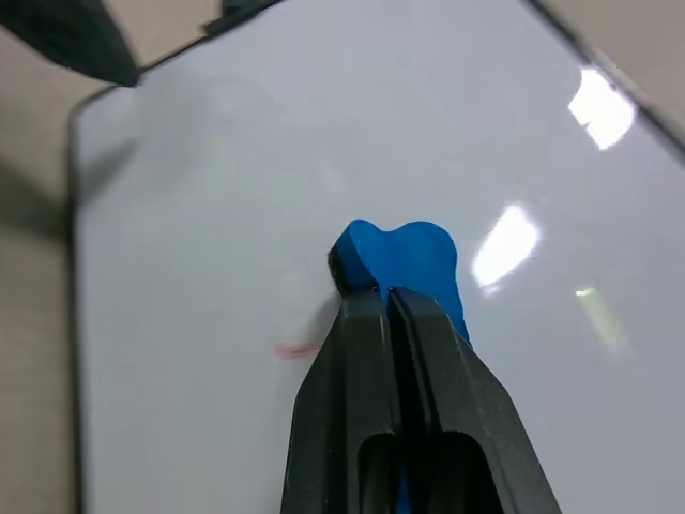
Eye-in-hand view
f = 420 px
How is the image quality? Slightly blurry, with bright glare spots.
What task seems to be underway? The gripper seems to be wiping marks off a white board.
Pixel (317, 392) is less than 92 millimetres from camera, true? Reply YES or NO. YES
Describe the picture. A black gripper holds a blue object with a wavy top against a glossy white board with dark edges and a small red mark.
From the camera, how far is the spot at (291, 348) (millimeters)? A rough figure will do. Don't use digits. one hundred twenty-two millimetres
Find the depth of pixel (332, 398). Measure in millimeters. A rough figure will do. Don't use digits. sixty-four millimetres
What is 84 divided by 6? It's 14.
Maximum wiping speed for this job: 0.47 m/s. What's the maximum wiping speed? The maximum wiping speed is 0.47 m/s.
